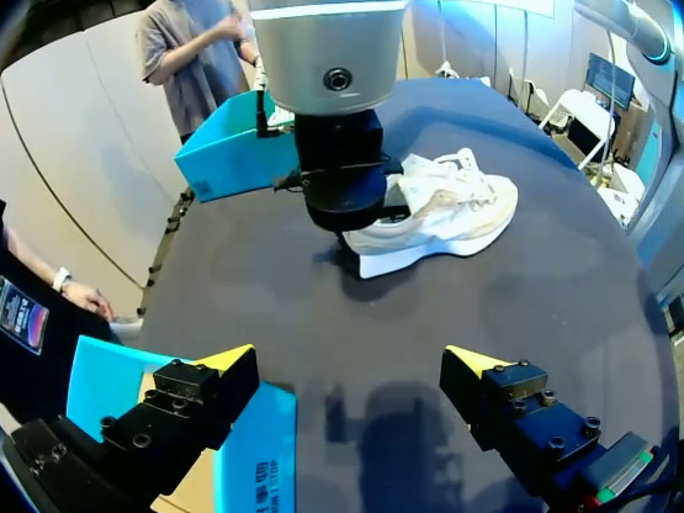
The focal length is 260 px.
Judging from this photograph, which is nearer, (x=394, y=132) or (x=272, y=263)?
(x=272, y=263)

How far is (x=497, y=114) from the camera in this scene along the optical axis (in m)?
0.596

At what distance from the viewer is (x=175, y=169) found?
190.0cm

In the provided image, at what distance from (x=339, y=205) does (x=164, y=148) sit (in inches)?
91.50

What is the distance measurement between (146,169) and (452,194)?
2.119 m

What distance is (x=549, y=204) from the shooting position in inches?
14.56

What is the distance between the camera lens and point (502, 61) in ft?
4.585

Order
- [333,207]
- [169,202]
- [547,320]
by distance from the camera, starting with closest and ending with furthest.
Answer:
[333,207] < [547,320] < [169,202]

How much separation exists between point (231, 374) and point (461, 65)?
2.431 metres

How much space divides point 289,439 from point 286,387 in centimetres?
6.9

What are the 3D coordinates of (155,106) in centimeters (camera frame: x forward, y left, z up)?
(149.5, 157.7, 123.6)

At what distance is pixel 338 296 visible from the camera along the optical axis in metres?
0.351

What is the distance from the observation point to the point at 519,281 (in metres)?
0.304

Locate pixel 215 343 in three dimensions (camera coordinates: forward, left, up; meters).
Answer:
(0.338, 0.188, -0.128)

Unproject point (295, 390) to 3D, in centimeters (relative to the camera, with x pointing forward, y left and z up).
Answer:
(28.3, 5.8, -16.2)

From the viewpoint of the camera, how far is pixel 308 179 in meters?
0.202

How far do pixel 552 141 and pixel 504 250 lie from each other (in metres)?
0.472

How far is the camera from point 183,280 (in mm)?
426

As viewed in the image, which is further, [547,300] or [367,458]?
[547,300]

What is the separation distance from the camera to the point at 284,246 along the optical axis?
42.6 cm

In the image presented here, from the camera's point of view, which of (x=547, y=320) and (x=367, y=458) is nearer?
(x=367, y=458)

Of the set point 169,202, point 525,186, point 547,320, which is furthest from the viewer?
point 169,202

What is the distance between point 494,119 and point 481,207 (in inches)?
19.09
